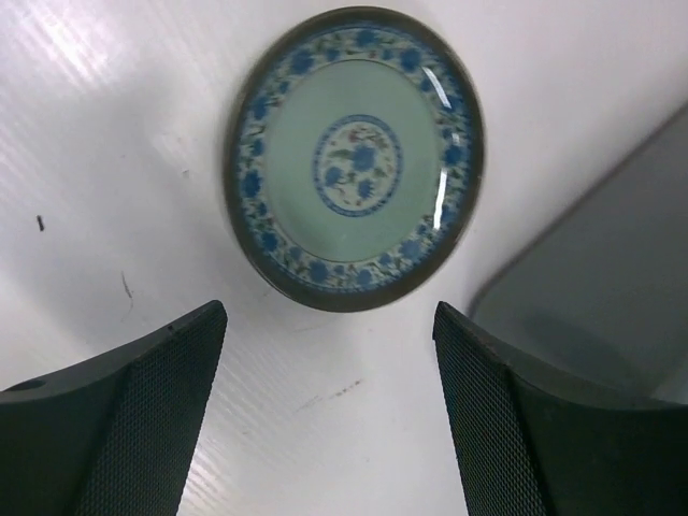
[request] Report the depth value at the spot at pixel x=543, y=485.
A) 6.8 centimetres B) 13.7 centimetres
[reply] A
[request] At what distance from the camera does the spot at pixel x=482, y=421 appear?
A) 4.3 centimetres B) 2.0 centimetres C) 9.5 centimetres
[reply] C
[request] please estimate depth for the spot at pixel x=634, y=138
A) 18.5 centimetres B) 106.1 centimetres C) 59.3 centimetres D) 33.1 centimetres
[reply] D
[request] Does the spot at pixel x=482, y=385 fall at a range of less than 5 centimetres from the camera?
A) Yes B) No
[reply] B
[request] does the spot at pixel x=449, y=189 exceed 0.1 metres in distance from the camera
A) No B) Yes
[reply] B
